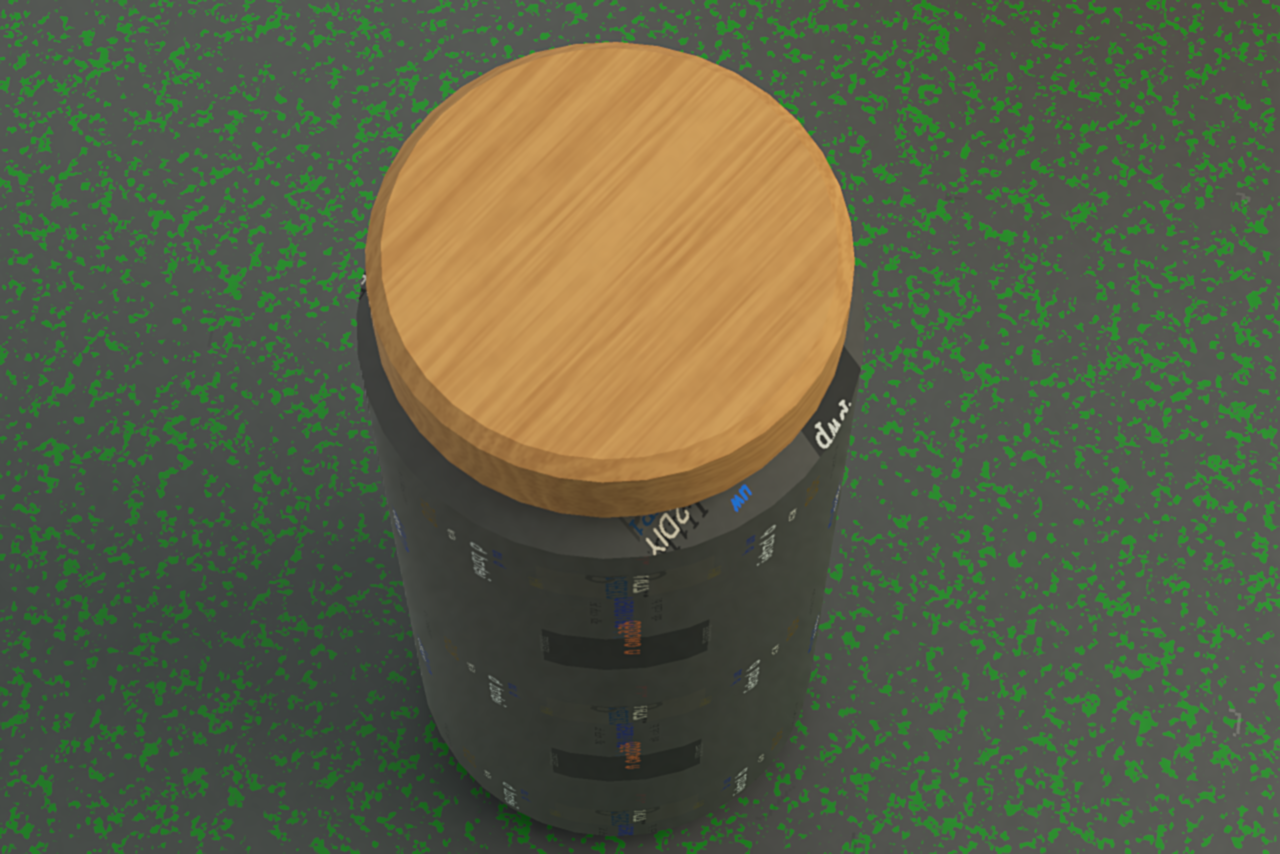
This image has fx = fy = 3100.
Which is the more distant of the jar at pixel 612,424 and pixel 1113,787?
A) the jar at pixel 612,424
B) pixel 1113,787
B
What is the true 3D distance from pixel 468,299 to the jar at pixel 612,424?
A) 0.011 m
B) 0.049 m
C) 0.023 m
C
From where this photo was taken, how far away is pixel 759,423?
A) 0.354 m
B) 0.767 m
A
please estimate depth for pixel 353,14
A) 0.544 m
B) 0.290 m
A
